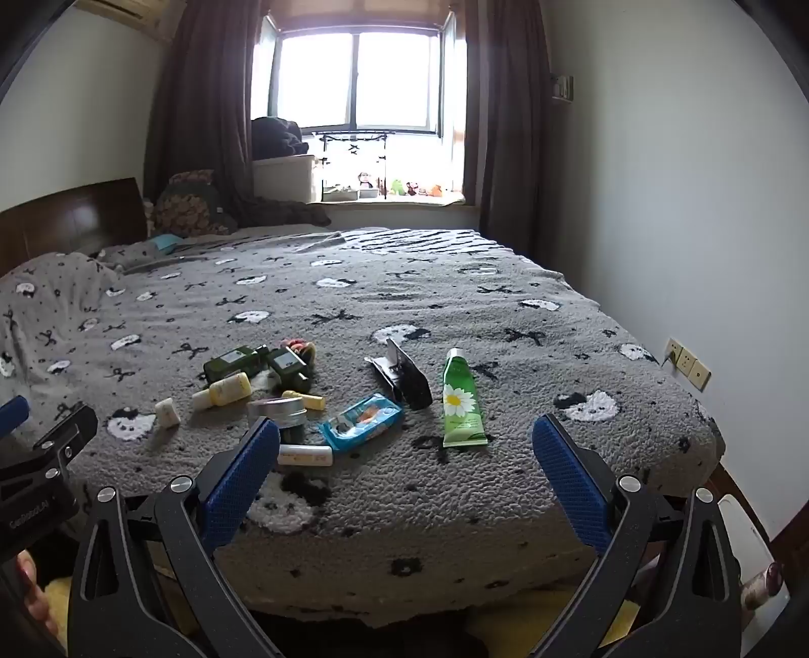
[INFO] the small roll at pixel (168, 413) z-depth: 0.287 m
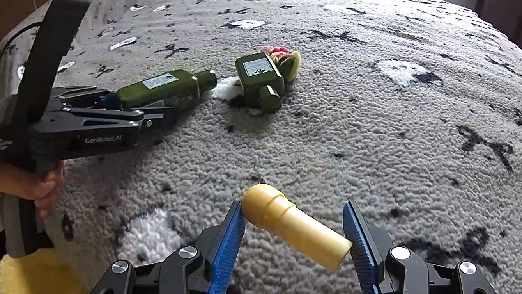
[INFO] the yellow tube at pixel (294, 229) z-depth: 0.100 m
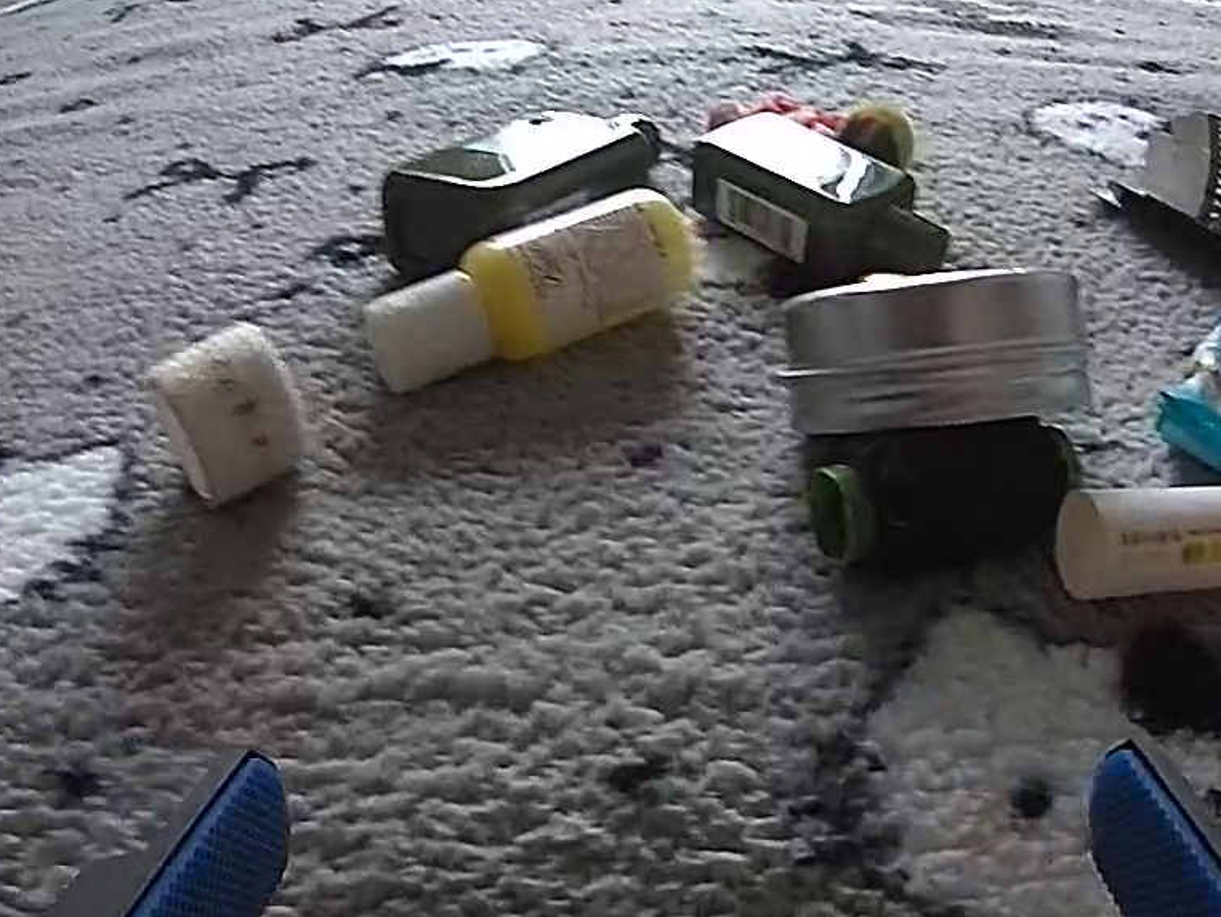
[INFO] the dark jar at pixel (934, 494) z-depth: 0.183 m
